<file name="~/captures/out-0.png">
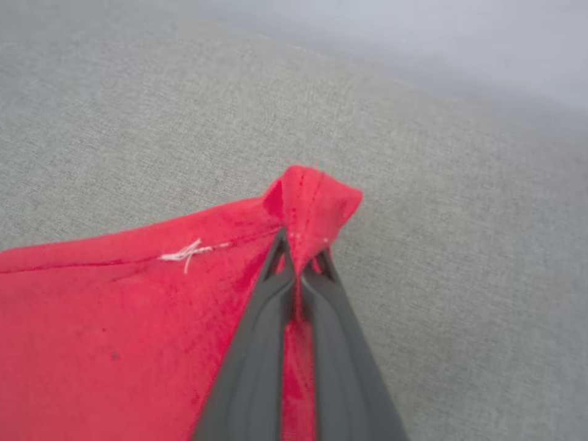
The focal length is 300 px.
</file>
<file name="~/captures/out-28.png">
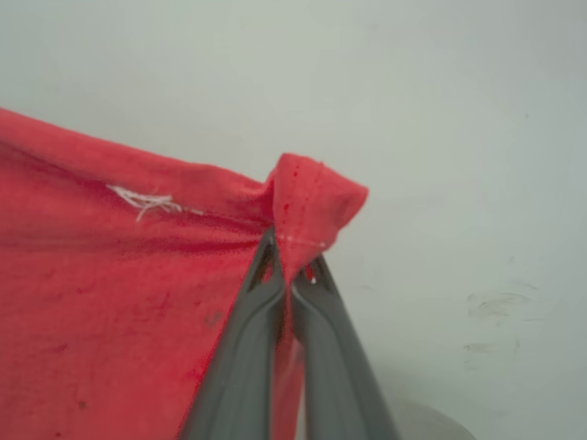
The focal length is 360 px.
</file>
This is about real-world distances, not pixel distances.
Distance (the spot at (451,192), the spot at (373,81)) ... 18 cm.
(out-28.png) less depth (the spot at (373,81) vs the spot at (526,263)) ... The spot at (373,81).
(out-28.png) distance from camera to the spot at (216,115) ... 49 cm.
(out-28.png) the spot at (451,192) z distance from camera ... 48 cm.
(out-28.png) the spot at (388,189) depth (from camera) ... 50 cm.
